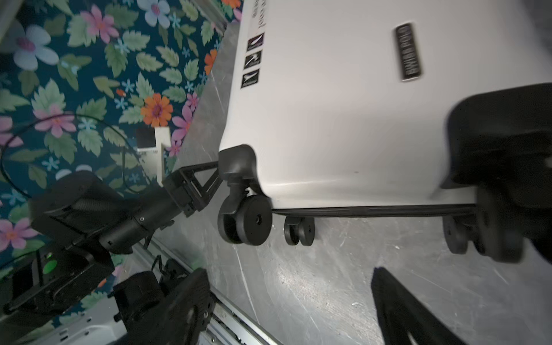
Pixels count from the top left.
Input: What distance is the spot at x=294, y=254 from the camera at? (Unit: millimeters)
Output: ~390 mm
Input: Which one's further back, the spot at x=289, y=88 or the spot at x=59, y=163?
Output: the spot at x=59, y=163
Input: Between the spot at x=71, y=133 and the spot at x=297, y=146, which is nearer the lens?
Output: the spot at x=297, y=146
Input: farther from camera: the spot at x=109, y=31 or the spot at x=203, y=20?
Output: the spot at x=203, y=20
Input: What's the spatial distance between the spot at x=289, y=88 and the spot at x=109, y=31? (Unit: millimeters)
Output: ~616 mm
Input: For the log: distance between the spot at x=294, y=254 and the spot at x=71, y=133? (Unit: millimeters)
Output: ~629 mm
